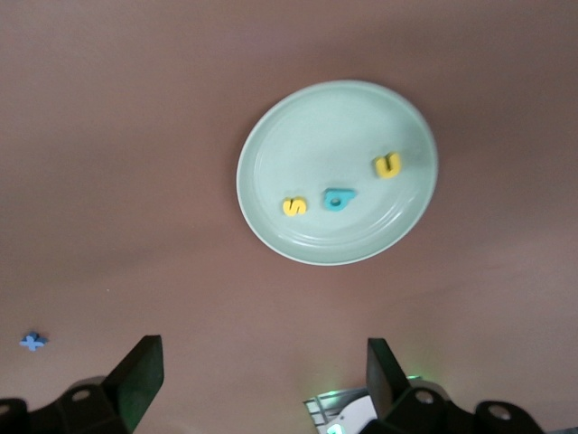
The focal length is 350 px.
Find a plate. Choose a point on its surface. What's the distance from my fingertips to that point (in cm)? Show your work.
Where the fingertips would meet: at (268, 345), depth ≈ 16.4 cm
Plate: at (313, 146), depth ≈ 34.9 cm
Ahead = object depth - fingertip depth = 34.9 - 16.4 = 18.5 cm
Right of the fingertips ≈ 3.3 cm
Down from the fingertips ≈ -13.1 cm
Straight-line distance = √(ahead² + right² + down²) = √(18.5² + 3.3² + (-13.1)²) = 22.9 cm
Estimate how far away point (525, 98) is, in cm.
33.5
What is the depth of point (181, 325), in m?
0.475
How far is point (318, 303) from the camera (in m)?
0.464
